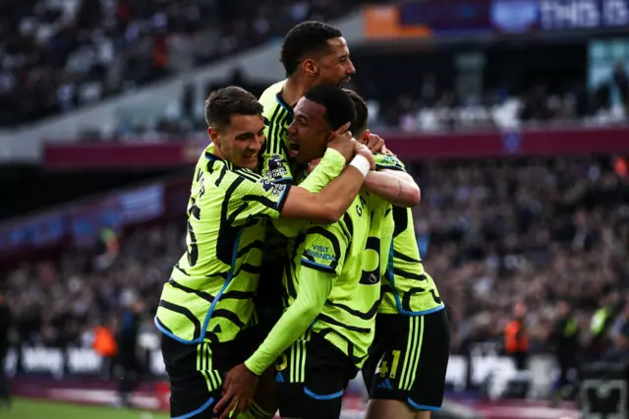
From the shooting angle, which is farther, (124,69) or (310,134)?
(124,69)

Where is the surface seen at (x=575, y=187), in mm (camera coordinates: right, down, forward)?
(5079, -430, 25750)

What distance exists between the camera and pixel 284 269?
6.52 meters

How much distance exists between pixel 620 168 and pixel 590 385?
46.1 feet

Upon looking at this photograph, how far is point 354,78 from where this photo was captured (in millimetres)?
32594

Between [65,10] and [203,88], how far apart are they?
618 cm

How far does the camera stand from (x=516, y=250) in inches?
958

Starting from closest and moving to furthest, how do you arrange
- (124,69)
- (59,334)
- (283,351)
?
(283,351) < (59,334) < (124,69)

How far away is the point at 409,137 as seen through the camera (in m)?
28.0

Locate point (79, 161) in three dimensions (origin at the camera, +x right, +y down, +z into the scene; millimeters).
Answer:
(-5733, -1161, 32219)

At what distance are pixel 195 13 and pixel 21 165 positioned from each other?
5.97 metres

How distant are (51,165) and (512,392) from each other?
15722mm

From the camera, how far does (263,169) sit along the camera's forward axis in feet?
21.5

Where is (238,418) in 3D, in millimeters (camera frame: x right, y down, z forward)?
(-382, 1048, 6637)

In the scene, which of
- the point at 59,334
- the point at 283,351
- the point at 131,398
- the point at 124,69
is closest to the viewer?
the point at 283,351

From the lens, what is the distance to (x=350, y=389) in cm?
2178

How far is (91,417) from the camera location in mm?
18797

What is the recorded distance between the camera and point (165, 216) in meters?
30.8

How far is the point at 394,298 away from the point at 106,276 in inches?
865

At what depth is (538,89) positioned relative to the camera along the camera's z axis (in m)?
28.0

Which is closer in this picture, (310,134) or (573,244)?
(310,134)

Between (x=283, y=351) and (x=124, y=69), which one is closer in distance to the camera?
(x=283, y=351)

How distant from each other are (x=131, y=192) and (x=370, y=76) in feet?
22.0
